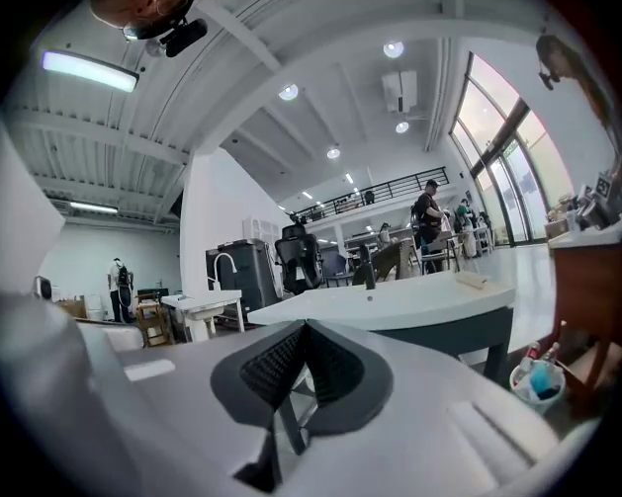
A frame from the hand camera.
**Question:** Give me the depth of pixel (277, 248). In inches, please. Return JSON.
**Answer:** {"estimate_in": 72.0}

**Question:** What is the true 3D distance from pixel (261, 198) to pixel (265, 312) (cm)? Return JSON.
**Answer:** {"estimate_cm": 399.4}

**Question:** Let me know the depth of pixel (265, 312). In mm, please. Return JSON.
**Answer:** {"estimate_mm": 450}

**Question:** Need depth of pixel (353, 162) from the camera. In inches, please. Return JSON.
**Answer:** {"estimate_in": 246.9}

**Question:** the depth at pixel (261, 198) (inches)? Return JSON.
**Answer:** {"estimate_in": 153.6}

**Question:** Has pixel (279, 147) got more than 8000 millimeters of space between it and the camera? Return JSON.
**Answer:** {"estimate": false}

